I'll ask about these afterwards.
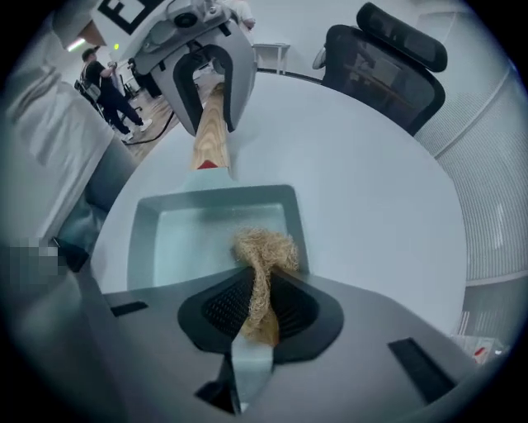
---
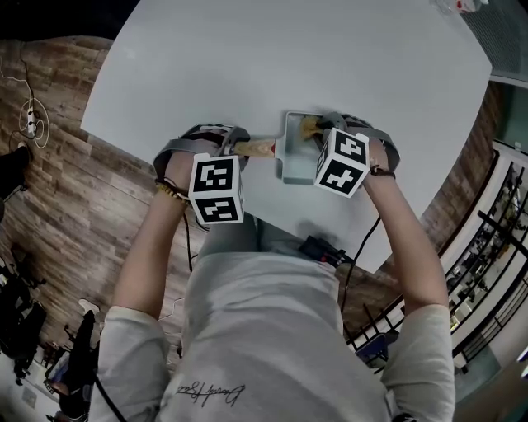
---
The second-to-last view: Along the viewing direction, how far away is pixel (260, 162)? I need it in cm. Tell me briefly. Maybe 15.4 centimeters.
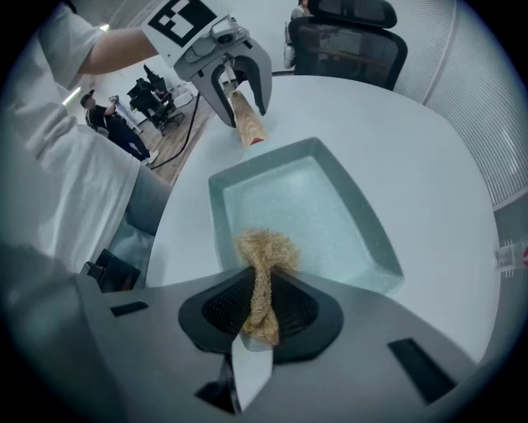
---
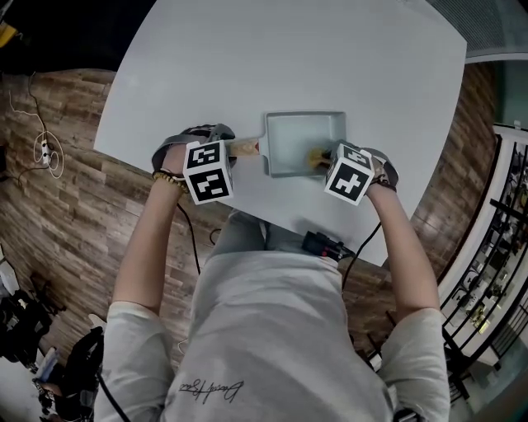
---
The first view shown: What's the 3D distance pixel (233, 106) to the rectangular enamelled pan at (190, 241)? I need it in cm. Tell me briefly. The distance is about 14.1 centimeters.
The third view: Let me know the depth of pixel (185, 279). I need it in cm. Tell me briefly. Around 13.9 centimeters.
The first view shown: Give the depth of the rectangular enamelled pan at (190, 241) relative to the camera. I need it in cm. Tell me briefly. It's about 11.4 centimeters away.
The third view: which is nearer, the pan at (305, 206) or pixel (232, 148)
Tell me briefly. Pretty sure it's the pan at (305, 206).
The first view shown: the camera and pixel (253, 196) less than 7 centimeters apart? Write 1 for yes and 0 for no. 0
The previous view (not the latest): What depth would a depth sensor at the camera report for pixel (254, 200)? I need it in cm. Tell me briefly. It's 15.9 centimeters away.
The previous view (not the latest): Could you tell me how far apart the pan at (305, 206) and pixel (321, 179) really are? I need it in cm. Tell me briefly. Somewhere around 4.6 centimeters.
